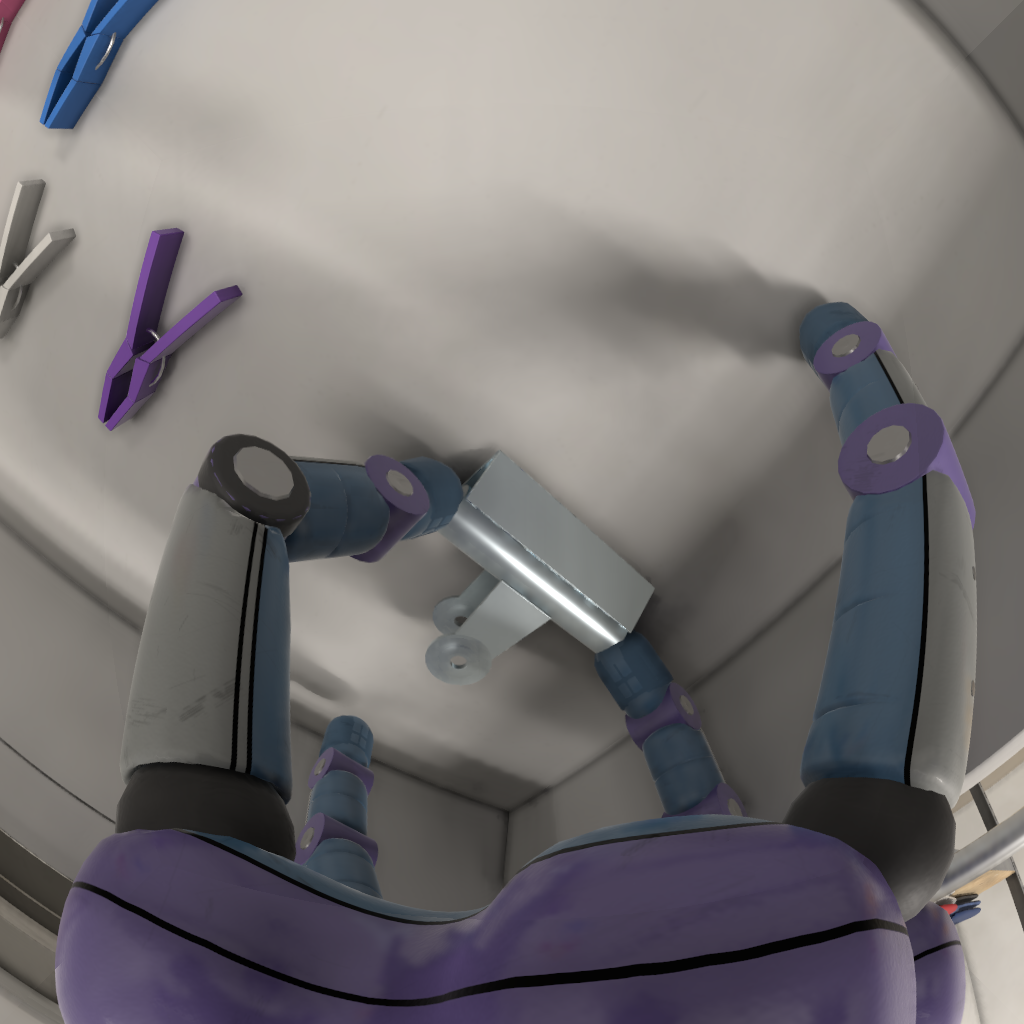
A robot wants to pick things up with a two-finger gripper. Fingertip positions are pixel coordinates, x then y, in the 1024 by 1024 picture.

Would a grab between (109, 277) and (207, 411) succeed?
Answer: Yes

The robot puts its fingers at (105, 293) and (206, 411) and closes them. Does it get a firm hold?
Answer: Yes

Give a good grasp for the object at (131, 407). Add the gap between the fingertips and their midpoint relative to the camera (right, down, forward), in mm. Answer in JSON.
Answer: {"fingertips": [[122, 307], [194, 383]], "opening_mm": 42, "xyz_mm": [-122, -57, 142]}

